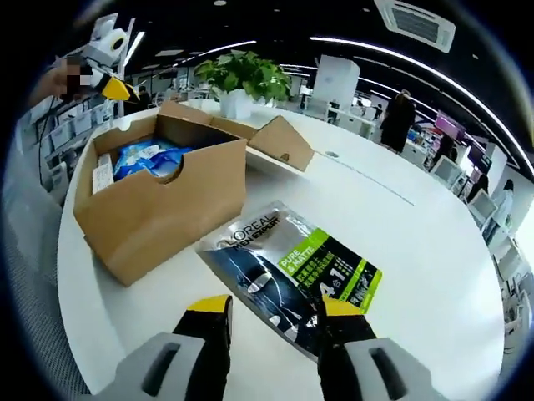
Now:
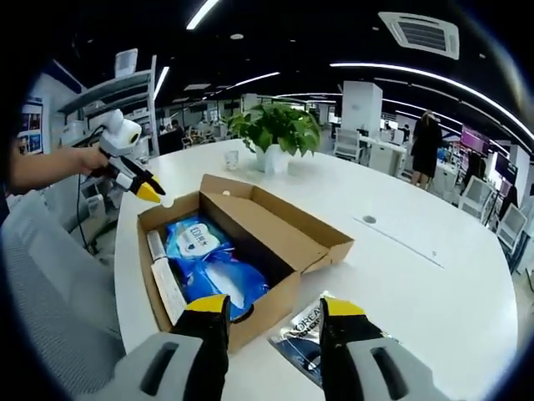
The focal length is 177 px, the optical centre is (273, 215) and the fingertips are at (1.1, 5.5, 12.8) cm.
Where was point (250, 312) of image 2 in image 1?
[180, 168]
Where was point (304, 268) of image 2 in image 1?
[251, 138]
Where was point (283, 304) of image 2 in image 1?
[222, 201]
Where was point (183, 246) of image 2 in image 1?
[132, 161]
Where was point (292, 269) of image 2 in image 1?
[237, 138]
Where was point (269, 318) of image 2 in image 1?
[202, 211]
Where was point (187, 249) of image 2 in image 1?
[134, 162]
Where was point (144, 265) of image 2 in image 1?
[86, 173]
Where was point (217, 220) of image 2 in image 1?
[170, 138]
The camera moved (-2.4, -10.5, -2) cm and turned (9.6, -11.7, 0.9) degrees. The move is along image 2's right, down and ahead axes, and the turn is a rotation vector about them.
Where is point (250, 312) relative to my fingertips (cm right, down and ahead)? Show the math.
Same point in image 1: (180, 168)
Lens distortion: too large to triangulate
Estimated depth: about 15.1 cm
Right of the camera: about -2.2 cm
Down from the camera: about 9.3 cm
Offset = (right, down, depth) - fingertips = (-2.2, 9.3, 15.1) - (1.1, 5.5, 12.8) = (-3.3, 3.8, 2.3) cm
Between the fingers? no
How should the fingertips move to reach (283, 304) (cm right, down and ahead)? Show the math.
Same point in image 1: (222, 201)
Lens distortion: too large to triangulate
Estimated depth: about 19.3 cm
Right of the camera: about 1.1 cm
Down from the camera: about 10.7 cm
Offset = (right, down, depth) - fingertips = (1.1, 10.7, 19.3) - (1.1, 5.5, 12.8) = (0.0, 5.2, 6.5) cm
Between the fingers? no
